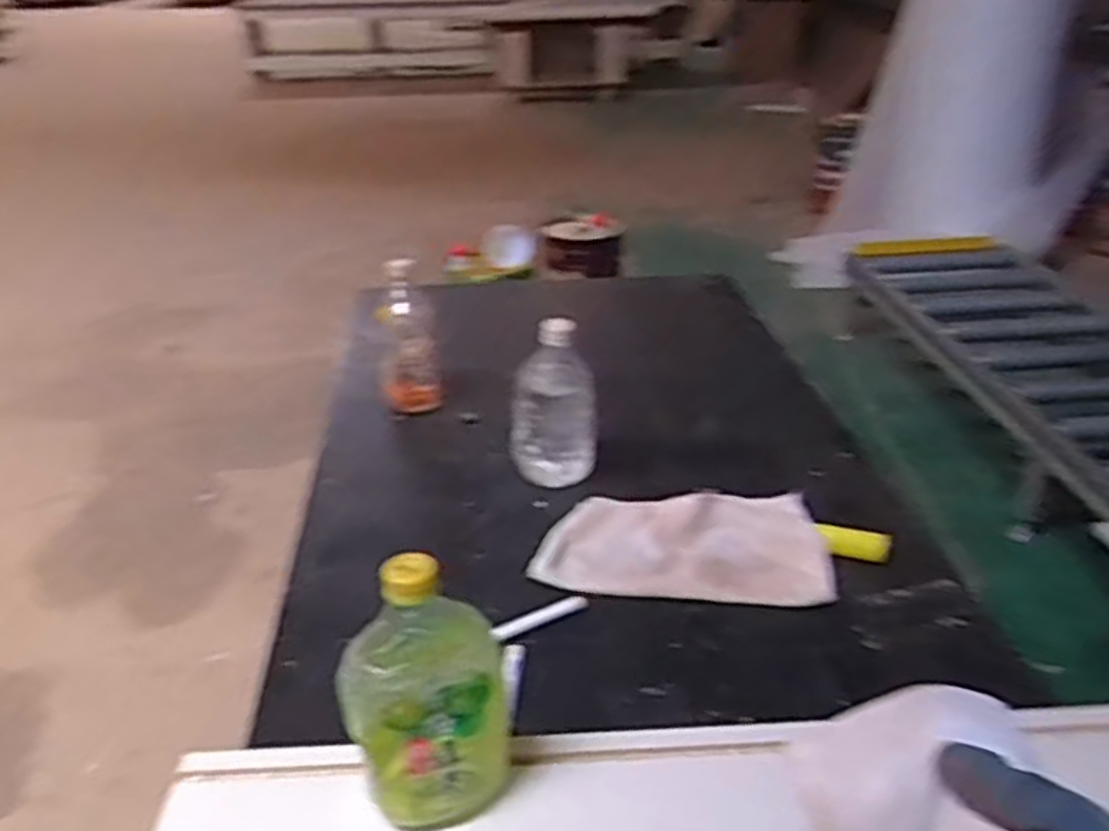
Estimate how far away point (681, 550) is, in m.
0.95
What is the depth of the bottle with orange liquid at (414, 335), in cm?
122.7
